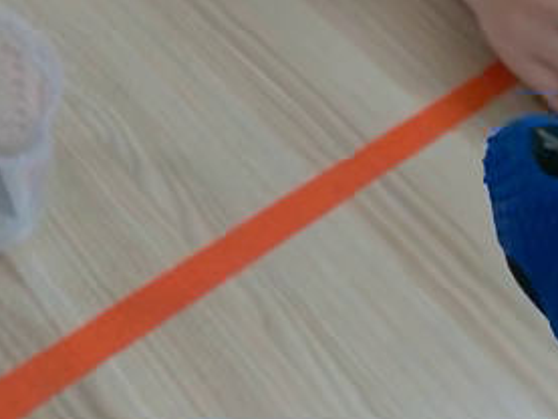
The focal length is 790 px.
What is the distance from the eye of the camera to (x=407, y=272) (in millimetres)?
403

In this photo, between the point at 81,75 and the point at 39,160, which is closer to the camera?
the point at 39,160

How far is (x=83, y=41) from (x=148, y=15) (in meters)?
0.044

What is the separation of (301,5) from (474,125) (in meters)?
0.131

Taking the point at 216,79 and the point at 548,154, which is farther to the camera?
the point at 216,79

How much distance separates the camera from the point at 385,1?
50.9cm

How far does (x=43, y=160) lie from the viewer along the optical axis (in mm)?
319

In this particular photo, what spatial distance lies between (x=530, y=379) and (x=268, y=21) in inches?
9.83

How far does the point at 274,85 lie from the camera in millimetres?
453

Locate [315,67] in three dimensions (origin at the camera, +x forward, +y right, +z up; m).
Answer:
(0.467, 0.021, 0.085)

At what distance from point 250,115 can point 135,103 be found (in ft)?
0.209

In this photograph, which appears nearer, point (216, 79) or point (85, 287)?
point (85, 287)

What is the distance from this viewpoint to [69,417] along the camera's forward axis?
33.4 cm

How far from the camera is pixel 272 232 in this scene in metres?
0.400

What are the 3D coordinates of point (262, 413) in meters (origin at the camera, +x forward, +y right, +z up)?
(0.351, -0.007, -0.087)

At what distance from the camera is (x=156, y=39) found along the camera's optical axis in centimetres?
45.4

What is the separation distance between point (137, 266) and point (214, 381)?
65mm

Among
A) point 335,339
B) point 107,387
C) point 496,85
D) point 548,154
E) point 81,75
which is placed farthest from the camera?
point 496,85

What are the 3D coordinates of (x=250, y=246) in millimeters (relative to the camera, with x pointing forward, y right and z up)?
(394, -14, -18)

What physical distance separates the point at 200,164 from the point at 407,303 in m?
0.126

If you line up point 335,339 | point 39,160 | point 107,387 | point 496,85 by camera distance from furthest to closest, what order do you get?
point 496,85 > point 335,339 > point 107,387 > point 39,160

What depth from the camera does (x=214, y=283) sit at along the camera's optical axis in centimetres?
37.9

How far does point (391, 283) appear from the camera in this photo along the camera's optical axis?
398 mm
